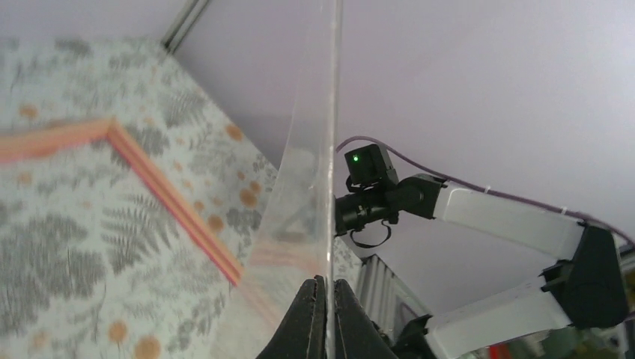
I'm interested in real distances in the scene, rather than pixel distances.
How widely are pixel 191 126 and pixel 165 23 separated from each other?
0.256 meters

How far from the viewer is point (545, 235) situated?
41.3cm

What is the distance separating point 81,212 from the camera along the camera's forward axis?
1.290ft

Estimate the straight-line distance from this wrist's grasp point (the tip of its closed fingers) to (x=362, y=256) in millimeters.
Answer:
805

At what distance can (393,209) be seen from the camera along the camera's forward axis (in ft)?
1.643

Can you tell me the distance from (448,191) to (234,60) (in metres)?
0.552

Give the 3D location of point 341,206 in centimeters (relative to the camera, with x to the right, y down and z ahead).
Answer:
(3.7, 4.5, 52.0)

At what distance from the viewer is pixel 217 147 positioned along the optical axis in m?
0.650

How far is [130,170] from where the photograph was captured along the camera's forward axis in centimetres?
47.7

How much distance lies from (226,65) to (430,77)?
454mm

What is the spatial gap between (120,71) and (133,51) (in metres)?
0.081

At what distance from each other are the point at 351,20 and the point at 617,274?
0.583 metres

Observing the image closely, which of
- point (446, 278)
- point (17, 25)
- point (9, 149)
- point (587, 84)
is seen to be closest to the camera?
point (9, 149)

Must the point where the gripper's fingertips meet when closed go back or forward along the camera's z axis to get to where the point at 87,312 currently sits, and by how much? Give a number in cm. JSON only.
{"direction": "forward", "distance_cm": 24.7}

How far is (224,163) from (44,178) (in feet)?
0.961

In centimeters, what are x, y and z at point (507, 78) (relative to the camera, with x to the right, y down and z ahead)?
(36.7, -19.4, 62.6)

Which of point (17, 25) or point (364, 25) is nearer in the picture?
point (17, 25)

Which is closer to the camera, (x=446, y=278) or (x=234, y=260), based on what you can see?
(x=234, y=260)

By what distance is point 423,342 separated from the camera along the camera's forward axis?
51.1 centimetres

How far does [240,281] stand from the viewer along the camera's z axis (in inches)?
19.54

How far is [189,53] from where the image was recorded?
758 mm

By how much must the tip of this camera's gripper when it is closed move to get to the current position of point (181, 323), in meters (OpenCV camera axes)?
(-0.175, 0.149, 0.311)

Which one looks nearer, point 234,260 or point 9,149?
point 9,149

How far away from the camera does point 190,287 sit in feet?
1.450

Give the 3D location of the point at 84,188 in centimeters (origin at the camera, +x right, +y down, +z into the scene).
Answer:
(-30.2, 1.3, 41.2)

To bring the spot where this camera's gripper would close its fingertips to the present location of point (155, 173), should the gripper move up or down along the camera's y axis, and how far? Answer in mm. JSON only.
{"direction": "up", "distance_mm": 42}

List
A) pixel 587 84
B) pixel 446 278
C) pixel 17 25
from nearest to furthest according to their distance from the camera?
pixel 17 25, pixel 587 84, pixel 446 278
